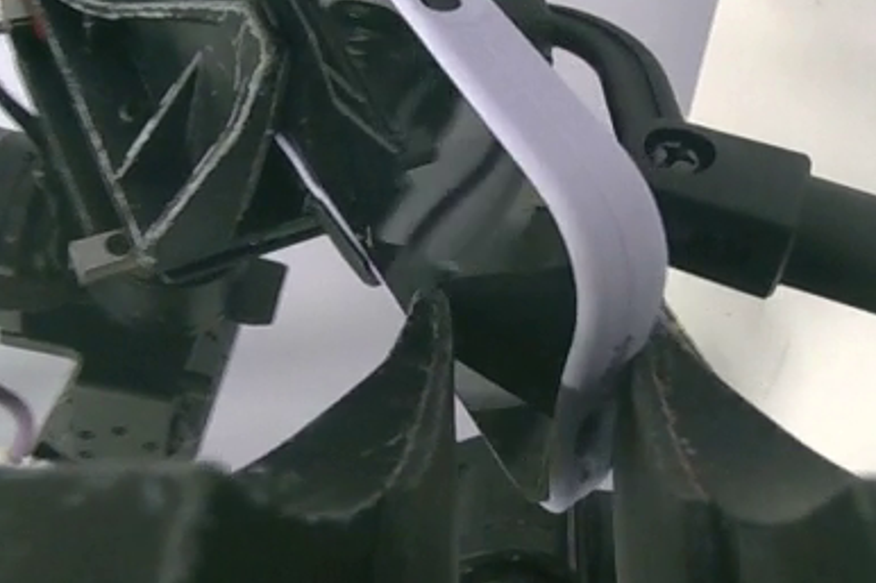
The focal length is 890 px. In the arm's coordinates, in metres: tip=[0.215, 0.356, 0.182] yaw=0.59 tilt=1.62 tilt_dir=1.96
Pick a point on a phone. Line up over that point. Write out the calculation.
Phone: pixel (475, 182)
Where the gripper would land: (552, 304)
Offset right in the picture ≈ 0.032 m (measured parallel to the ground, though from here the point appears left of the landing spot)
Offset up in the picture ≈ -0.014 m (measured parallel to the ground, though from here the point appears above the landing spot)
Picture right, in the arm's axes = (cos(yaw), sin(yaw)) = (cos(0.59), sin(0.59)) = (0.831, 0.556)
Picture up, in the arm's axes = (-sin(yaw), cos(yaw)) = (-0.556, 0.831)
Move = offset right × picture right + offset up × picture up = 0.032 × (0.831, 0.556) + (-0.014) × (-0.556, 0.831) = (0.034, 0.006) m
Goal = tip + move = (0.215, 0.356) + (0.034, 0.006) = (0.249, 0.362) m
Distance to move = √(0.034² + 0.006²) = 0.035 m
Lined up to begin with (within 0.02 m)? 0.035 ≥ 0.02, so no
